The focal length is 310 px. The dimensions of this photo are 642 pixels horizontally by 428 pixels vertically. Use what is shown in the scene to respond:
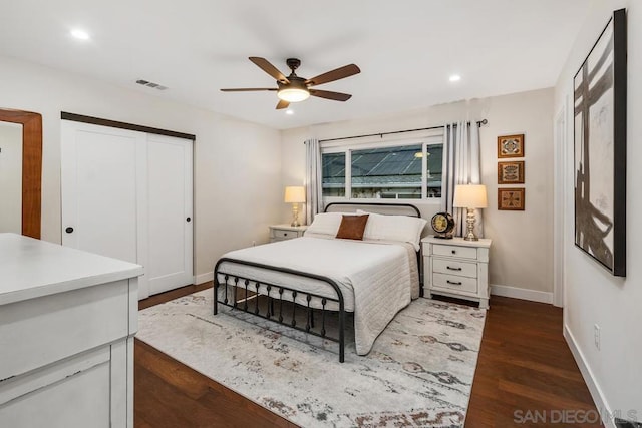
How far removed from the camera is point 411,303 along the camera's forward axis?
371cm

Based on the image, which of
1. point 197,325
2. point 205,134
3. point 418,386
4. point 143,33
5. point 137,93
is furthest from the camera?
point 205,134

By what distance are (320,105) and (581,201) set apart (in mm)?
3191

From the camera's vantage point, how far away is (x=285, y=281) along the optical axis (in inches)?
108

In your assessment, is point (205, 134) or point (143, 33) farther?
point (205, 134)

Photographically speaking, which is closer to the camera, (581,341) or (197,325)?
(581,341)

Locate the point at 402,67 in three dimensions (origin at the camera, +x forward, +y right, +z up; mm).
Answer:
(3100, 807, 1446)

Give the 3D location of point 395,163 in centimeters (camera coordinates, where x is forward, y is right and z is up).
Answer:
(481, 115, 77)

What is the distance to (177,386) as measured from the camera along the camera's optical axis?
212 centimetres

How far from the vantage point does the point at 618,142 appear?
4.77 ft

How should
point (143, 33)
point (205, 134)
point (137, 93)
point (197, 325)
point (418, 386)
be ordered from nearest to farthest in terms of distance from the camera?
point (418, 386)
point (143, 33)
point (197, 325)
point (137, 93)
point (205, 134)

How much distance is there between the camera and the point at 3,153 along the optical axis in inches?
112

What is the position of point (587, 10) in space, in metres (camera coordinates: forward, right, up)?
(2.17, 1.84, 1.41)

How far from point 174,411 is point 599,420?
2445 millimetres

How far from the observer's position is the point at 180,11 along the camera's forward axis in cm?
221

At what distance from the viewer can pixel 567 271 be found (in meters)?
2.70

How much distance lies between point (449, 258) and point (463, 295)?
0.45 metres

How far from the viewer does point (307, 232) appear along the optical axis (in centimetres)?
472

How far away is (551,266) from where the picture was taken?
12.0 feet

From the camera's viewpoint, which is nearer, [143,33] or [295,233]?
[143,33]

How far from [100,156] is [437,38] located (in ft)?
11.8

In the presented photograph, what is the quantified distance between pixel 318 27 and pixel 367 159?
282cm

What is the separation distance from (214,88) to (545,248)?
4.32 meters
